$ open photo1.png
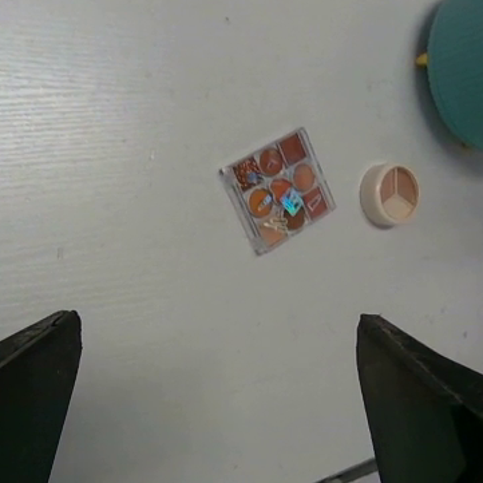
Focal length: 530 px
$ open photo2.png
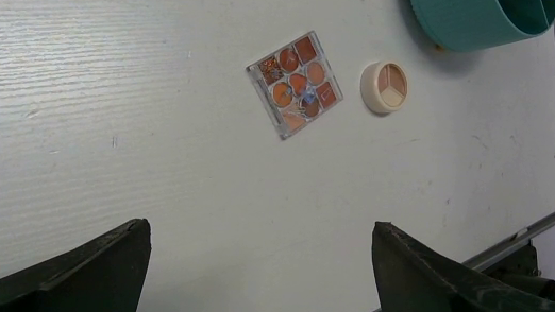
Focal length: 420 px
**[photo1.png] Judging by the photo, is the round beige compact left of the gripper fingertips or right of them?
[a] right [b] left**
a

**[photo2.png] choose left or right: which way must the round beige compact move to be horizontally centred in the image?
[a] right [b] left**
b

